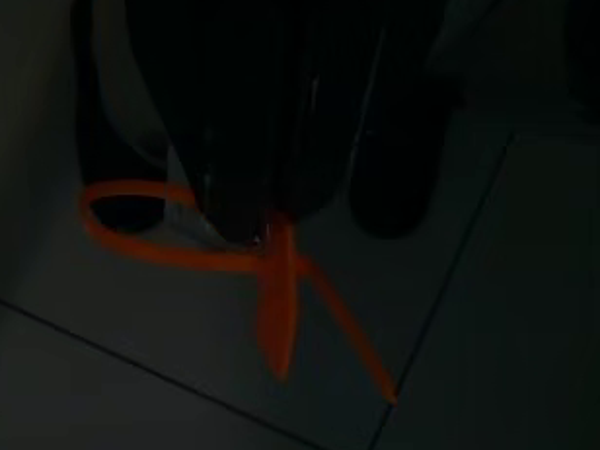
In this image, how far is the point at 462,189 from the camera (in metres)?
0.730

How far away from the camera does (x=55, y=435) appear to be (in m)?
0.633

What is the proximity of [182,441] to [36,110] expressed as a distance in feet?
1.018

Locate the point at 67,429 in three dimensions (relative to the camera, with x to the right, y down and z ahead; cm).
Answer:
(-19.5, 17.2, 63.5)

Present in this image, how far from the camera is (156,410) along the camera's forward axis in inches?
25.35

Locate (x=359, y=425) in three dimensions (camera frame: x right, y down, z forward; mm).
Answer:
(50, 172, 675)

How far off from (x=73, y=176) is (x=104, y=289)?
0.338 feet

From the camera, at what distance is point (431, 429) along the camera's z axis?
0.706 m

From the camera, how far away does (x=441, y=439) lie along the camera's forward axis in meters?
0.706

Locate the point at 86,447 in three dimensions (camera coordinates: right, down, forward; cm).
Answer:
(-17.8, 18.6, 63.5)

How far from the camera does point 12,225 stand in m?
0.655

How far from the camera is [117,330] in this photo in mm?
649

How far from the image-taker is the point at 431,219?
28.67 inches

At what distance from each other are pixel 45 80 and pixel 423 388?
1.402 feet

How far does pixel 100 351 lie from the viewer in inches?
25.45
